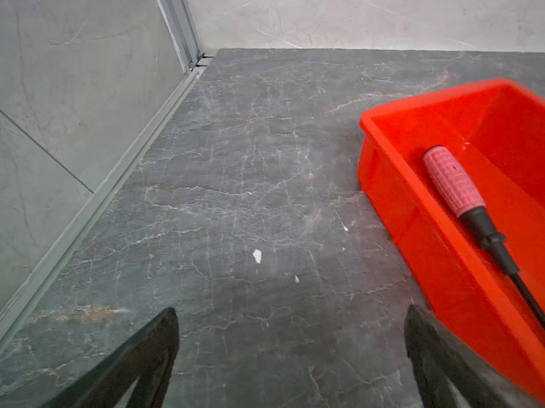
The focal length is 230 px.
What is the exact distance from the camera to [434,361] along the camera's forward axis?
7.8 centimetres

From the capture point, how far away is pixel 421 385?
0.084m

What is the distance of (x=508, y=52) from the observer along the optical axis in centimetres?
28.5

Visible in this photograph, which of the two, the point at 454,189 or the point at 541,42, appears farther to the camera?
the point at 541,42

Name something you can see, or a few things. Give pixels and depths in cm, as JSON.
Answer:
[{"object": "screwdriver", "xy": [461, 187], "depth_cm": 15.3}]

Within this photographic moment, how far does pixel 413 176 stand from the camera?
0.396 feet

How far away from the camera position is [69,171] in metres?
0.270

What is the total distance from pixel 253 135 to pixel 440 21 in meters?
0.333

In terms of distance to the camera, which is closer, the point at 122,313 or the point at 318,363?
the point at 318,363

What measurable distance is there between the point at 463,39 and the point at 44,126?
549 mm

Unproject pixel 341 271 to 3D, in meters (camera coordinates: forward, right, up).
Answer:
(0.159, 0.049, -0.044)

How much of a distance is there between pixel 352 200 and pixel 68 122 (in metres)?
0.305

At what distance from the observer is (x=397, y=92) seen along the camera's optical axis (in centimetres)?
26.3

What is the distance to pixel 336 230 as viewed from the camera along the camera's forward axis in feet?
0.580

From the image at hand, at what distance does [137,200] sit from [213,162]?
0.074 m

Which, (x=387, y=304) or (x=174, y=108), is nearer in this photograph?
(x=387, y=304)

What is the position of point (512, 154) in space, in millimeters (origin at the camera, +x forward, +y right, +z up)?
(167, 195, 38)

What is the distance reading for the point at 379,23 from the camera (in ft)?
1.085
